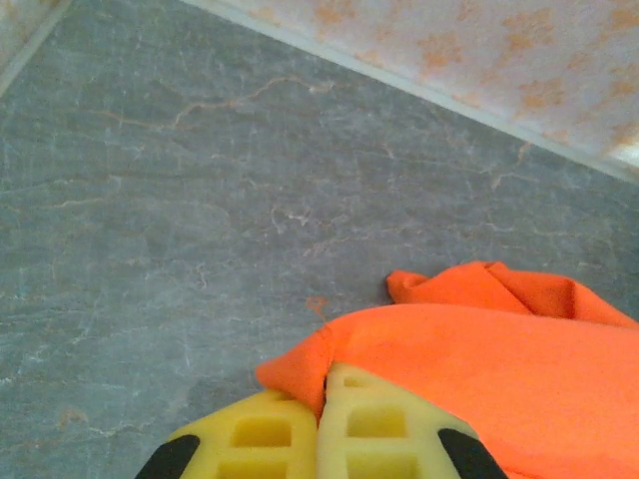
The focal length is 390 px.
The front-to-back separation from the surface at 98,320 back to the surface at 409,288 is 65 millimetres.
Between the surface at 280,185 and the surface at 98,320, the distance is 201 millimetres.
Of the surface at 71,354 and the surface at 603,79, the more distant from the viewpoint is the surface at 603,79.
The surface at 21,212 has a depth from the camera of 325 millimetres.
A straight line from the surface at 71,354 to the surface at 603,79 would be 613 millimetres long.
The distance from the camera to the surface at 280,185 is 395 millimetres.
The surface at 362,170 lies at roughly 427 millimetres from the camera.
